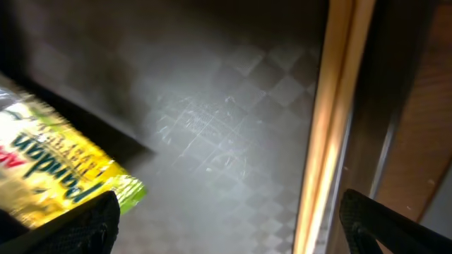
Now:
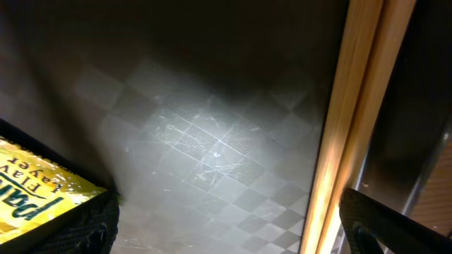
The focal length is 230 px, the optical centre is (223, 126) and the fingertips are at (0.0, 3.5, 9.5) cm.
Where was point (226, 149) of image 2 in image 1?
[237, 138]
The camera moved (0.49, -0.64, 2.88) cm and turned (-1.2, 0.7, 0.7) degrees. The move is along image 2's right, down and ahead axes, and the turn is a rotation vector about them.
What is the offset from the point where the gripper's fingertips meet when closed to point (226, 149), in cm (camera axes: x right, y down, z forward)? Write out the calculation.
Same point in image 1: (237, 138)
Lens distortion: small
Corrected for the turn = (237, 138) rotated by (1.2, -0.7, -0.7) degrees = (234, 133)
Parallax in y = 133 - 149 = -16 px
Pixels from centre = 133 - 126 = 7 px
Depth = (focal length * move down - pixels from centre * move ahead) / parallax = (230 * (-0.64) - 7 * 2.88) / (-16) = (-147.2 - 20.16) / (-16) = -167.36 / (-16) = 10.5 cm
Right of the camera = (x - centre x) * depth / focal length = (226 - 223) * 10.5 / 230 = 0.1 cm
Down from the camera = (y - centre y) * depth / focal length = (149 - 126) * 10.5 / 230 = 1.1 cm
Offset = (right, down, depth) - fingertips = (0.1, 1.1, 10.5) - (0.0, 3.5, 9.5) = (0.1, -2.4, 1.0) cm
Between the fingers? no
